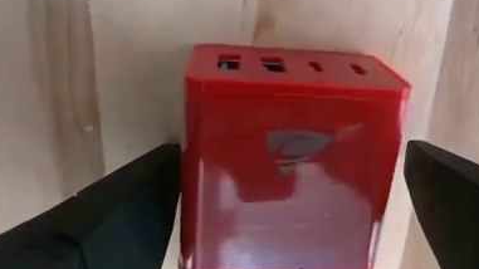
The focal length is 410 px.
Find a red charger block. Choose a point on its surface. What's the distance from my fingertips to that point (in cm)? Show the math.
Where the fingertips would meet: pixel (301, 155), depth ≈ 10.9 cm
Red charger block: pixel (291, 189), depth ≈ 8.2 cm
Ahead = object depth − fingertip depth = 8.2 − 10.9 = -2.7 cm
Right of the fingertips ≈ -0.5 cm
Down from the fingertips ≈ 0.2 cm
Straight-line distance = √(ahead² + right² + down²) = √((-2.7)² + (-0.5)² + 0.2²) = 2.8 cm
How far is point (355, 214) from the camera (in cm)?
8.5
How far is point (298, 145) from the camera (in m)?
0.08
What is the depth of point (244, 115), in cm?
7.7
